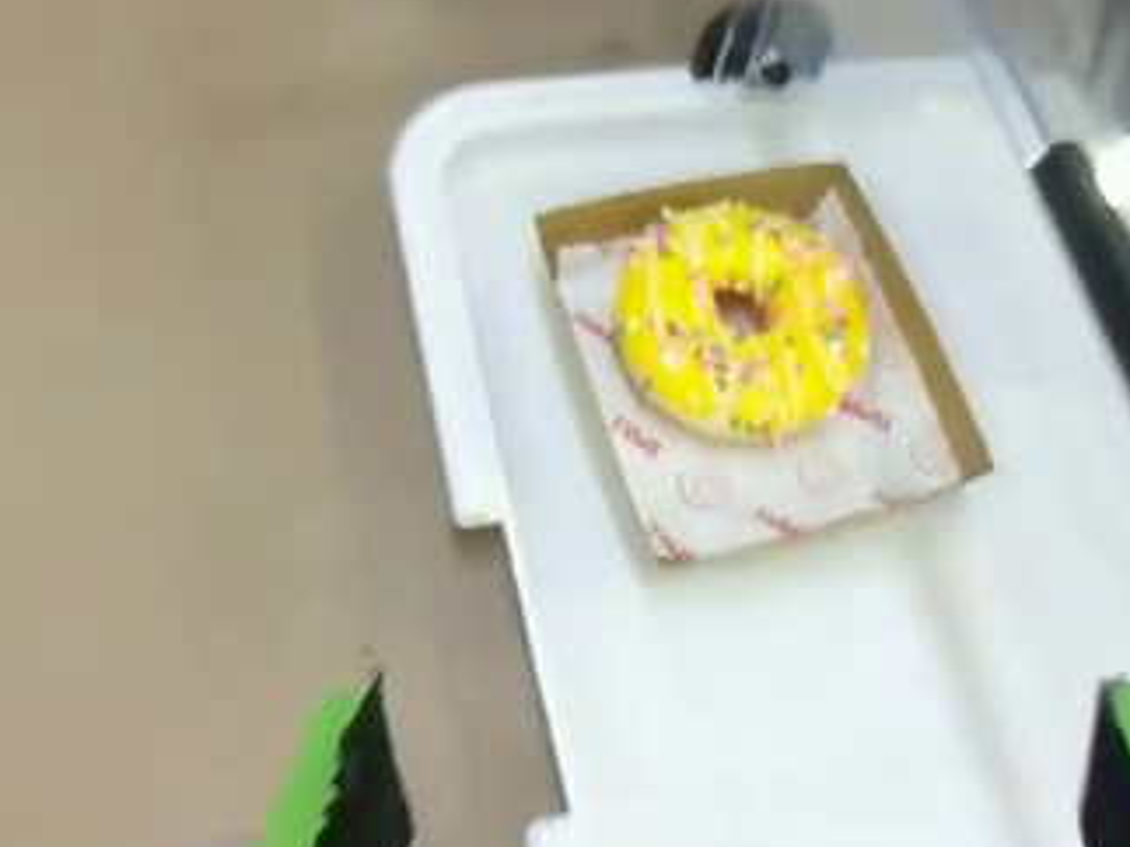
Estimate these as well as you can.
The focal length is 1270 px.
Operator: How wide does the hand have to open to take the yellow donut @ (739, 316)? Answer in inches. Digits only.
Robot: 3.6
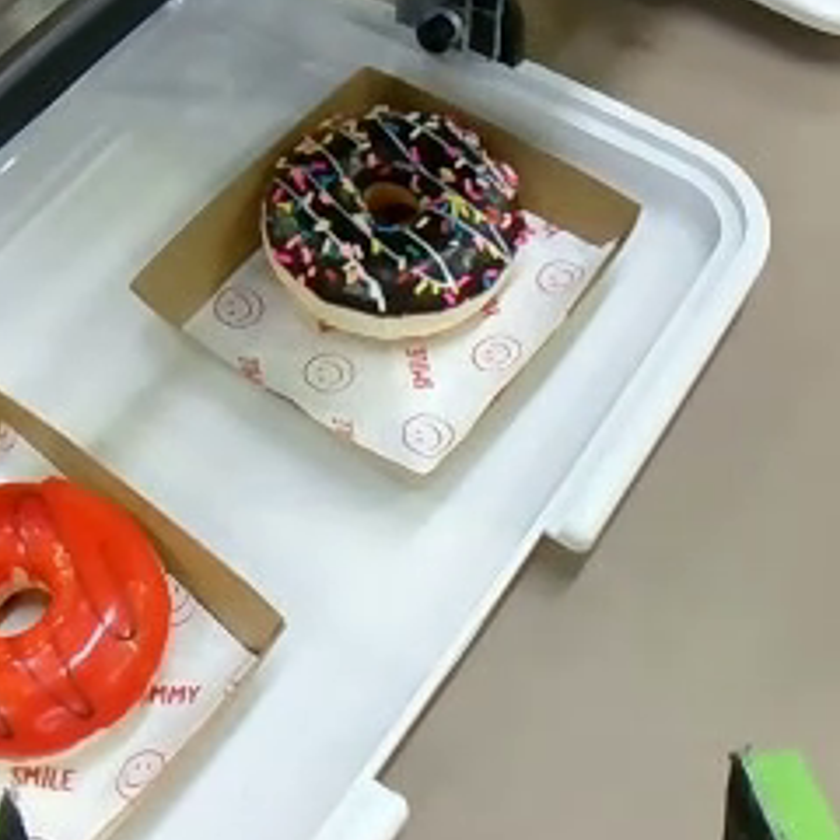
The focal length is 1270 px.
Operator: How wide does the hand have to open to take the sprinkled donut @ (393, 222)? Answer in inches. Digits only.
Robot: 3.6
